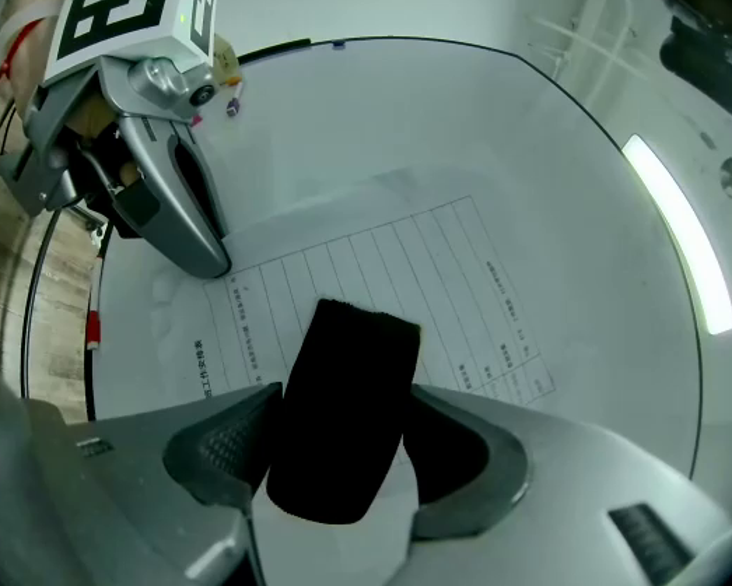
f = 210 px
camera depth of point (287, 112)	19cm
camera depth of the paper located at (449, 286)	14cm
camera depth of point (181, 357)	12cm
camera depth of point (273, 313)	13cm
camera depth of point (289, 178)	16cm
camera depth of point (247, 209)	15cm
